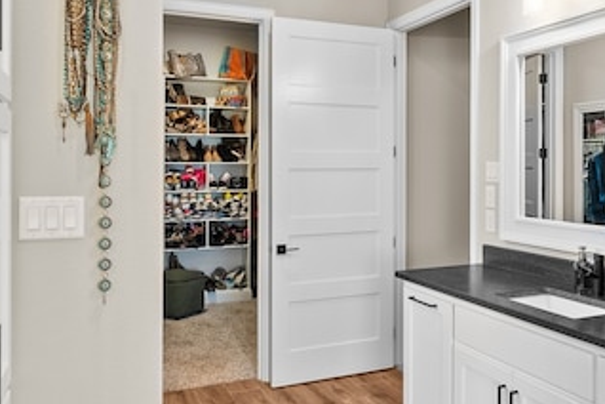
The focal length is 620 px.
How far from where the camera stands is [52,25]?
5.33 ft

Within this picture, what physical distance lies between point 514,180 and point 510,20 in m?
0.77

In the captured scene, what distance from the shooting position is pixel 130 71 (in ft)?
5.53

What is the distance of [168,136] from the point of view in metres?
5.97

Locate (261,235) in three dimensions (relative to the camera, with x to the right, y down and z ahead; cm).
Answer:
(-25, 21, 391)

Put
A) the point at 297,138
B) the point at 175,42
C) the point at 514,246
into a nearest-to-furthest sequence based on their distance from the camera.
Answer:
the point at 514,246 → the point at 297,138 → the point at 175,42

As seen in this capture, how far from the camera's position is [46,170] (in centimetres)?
162

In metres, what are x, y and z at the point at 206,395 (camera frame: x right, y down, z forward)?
(-0.57, 1.17, 3.76)

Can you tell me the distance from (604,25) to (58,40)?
6.68 feet

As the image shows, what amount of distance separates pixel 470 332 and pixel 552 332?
0.48 m

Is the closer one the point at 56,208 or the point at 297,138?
the point at 56,208

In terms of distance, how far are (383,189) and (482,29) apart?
1.24 metres

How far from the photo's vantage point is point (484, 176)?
3206mm

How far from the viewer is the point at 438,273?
9.59 ft

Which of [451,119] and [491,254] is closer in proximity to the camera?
[491,254]

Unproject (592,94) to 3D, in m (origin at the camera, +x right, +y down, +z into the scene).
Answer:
(1.23, -0.45, 2.57)

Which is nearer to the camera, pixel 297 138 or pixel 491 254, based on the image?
pixel 491 254

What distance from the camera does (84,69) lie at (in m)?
1.64

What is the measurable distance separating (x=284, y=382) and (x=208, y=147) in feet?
10.1

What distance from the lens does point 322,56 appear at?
387 cm

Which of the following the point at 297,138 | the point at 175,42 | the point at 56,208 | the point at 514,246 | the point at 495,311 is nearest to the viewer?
the point at 56,208

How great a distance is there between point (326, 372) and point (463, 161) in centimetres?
175

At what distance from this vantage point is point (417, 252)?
4242mm
